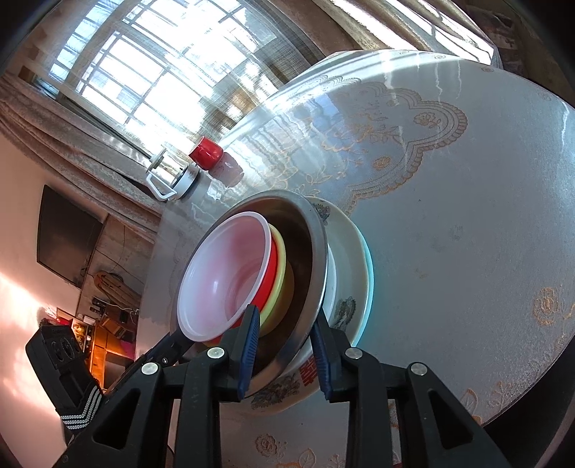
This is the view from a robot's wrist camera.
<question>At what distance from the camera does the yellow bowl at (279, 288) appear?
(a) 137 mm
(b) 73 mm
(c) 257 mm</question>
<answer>a</answer>
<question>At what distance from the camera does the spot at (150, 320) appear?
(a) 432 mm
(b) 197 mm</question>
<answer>a</answer>
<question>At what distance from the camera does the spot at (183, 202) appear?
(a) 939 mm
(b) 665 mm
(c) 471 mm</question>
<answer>b</answer>
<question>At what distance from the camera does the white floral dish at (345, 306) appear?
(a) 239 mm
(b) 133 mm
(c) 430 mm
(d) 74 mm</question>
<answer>b</answer>
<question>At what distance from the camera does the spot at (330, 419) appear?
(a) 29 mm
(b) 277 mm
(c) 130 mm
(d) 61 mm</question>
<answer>c</answer>
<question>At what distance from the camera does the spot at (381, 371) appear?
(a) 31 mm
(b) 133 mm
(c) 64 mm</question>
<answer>c</answer>
